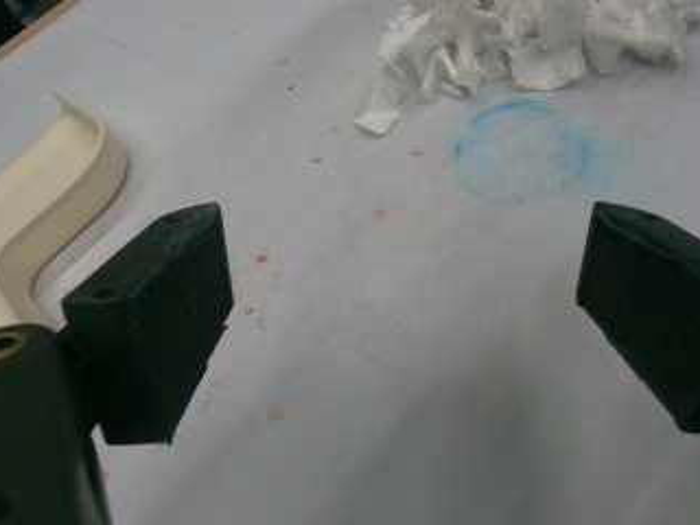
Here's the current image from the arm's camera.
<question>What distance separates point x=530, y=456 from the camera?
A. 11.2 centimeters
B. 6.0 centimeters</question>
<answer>A. 11.2 centimeters</answer>
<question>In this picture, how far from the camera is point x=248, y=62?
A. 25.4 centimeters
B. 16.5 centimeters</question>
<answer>A. 25.4 centimeters</answer>
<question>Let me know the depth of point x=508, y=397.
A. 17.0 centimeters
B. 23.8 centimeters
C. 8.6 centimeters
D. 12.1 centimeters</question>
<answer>D. 12.1 centimeters</answer>
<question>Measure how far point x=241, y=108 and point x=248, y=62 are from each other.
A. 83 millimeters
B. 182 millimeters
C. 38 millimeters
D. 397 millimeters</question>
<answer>C. 38 millimeters</answer>
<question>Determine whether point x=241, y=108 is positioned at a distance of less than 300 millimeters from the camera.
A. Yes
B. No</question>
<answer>A. Yes</answer>
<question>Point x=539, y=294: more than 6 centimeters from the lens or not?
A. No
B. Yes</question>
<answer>B. Yes</answer>
